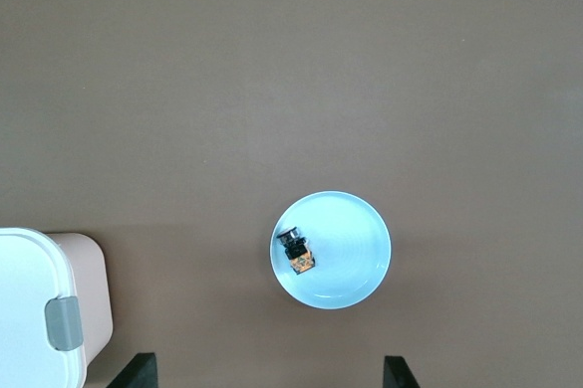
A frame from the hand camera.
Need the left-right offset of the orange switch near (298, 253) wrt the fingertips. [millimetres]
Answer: right: 13 mm
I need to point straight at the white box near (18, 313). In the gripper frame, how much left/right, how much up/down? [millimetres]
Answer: left: 324 mm / down: 80 mm
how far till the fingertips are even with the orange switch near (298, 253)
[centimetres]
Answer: about 41.3 cm
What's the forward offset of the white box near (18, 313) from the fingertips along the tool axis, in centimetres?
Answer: about 29.0 cm
